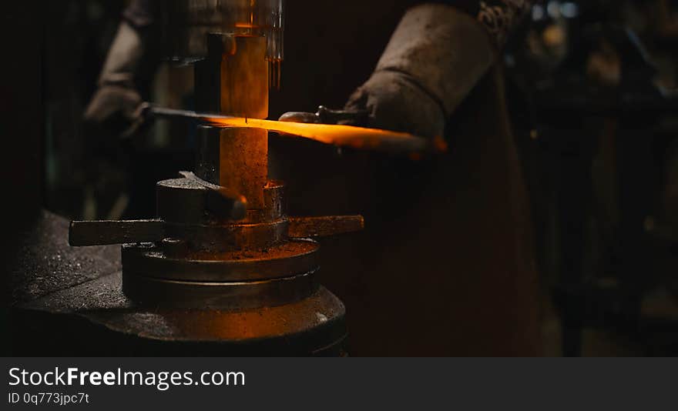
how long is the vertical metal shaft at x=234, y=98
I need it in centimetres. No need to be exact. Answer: 24 centimetres
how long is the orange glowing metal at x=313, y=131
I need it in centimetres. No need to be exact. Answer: 38 centimetres
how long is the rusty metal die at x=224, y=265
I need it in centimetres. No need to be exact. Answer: 27 centimetres
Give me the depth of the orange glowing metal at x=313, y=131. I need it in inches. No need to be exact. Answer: 69 inches
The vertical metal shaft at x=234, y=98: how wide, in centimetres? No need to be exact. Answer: 10 centimetres
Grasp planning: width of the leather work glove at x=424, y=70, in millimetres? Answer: 177 millimetres
